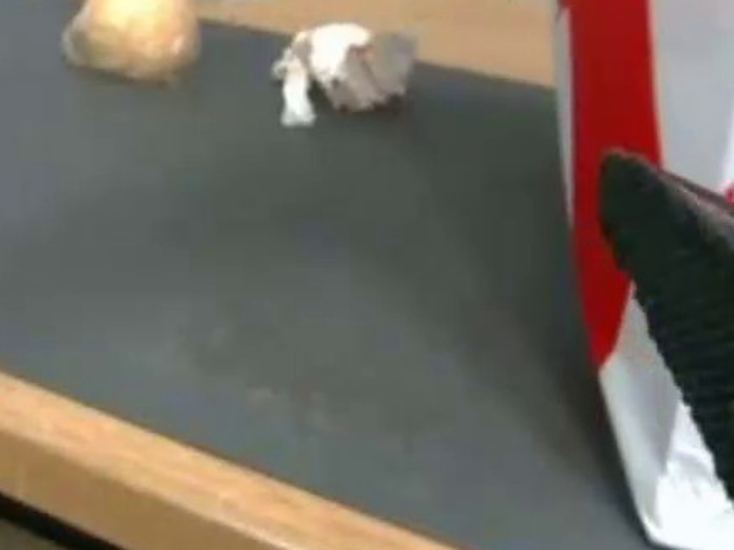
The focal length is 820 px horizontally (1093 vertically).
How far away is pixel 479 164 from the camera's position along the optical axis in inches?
19.03

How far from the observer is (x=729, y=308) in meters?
0.109

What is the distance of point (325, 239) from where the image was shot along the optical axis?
0.396m

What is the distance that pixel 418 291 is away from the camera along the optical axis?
373 millimetres

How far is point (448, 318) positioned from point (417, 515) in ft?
0.321

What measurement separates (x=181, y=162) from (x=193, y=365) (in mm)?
150

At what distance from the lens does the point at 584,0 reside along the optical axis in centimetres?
28.8

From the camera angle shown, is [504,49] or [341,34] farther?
[504,49]

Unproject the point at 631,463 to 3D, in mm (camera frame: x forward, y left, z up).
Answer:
(281, -81, -44)

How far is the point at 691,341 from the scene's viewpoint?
11.7cm

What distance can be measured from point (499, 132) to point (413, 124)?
5.2 centimetres

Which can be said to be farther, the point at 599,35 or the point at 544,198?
the point at 544,198

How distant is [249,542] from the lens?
262 mm

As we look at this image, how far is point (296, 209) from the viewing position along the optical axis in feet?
1.362

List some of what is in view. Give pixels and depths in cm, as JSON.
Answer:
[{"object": "mat", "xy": [166, 246], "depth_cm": 37.5}, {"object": "tissue", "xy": [345, 64], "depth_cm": 49.7}]

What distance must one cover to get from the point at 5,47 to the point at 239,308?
319 millimetres

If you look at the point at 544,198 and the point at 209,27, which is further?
the point at 209,27

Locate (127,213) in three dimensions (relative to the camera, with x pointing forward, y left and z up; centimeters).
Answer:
(39.2, 11.9, 2.3)
